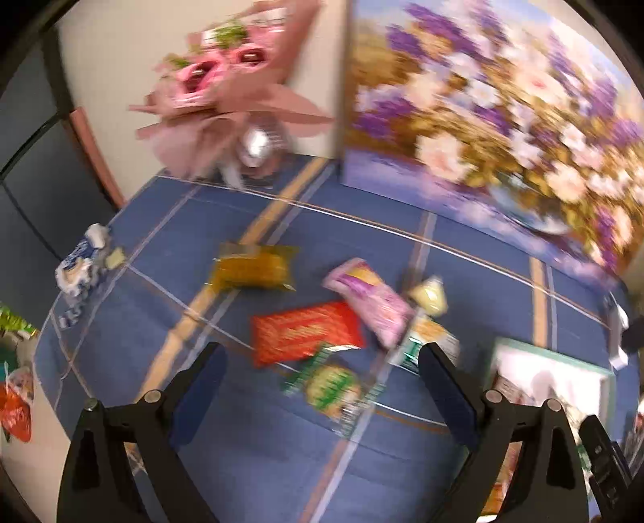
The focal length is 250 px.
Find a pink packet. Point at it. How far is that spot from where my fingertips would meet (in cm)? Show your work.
Where the fingertips would meet: at (320, 340), depth ≈ 13.1 cm
Pink packet: at (385, 313), depth ≈ 23.4 cm
Ahead = object depth − fingertip depth = 23.4 − 13.1 = 10.3 cm
Right of the fingertips ≈ 6.4 cm
Down from the fingertips ≈ 0.2 cm
Straight-line distance = √(ahead² + right² + down²) = √(10.3² + 6.4² + 0.2²) = 12.1 cm
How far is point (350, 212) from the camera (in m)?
0.366
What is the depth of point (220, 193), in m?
0.420
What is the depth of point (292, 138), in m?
0.453
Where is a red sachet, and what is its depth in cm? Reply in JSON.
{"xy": [289, 334], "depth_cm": 25.4}
